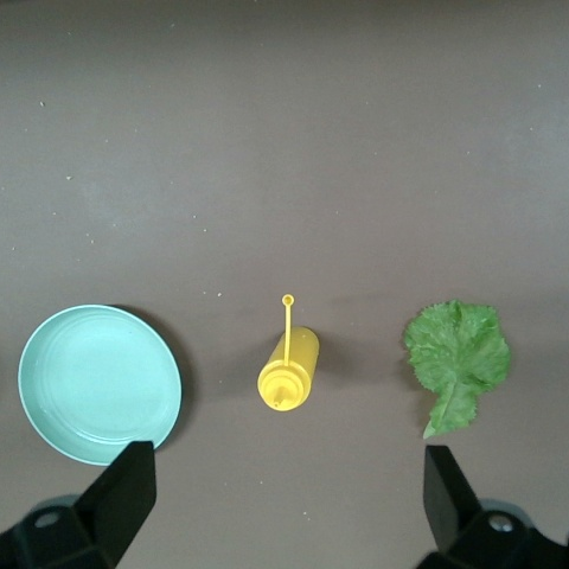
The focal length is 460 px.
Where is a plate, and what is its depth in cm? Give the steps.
Pixel: (98, 373)
Endpoints: (25, 409), (172, 355)
Size in the image = sqrt((172 - 25)**2 + (409 - 355)**2) = 157 px
Actual size ~ 19.3 cm
Distance from the camera = focal length * actual size / size in the image = 460 * 19.3 / 157 = 56.5 cm
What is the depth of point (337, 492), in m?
0.570
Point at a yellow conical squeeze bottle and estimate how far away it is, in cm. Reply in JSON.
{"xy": [286, 378], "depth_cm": 39.7}
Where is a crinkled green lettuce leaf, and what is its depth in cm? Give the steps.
Pixel: (459, 355)
Endpoints: (447, 302), (472, 420)
Size in the image = sqrt((472 - 447)**2 + (420 - 302)**2) = 121 px
Actual size ~ 14.3 cm
Distance from the camera = focal length * actual size / size in the image = 460 * 14.3 / 121 = 54.4 cm
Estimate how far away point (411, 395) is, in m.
0.550
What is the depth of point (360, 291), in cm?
53.7
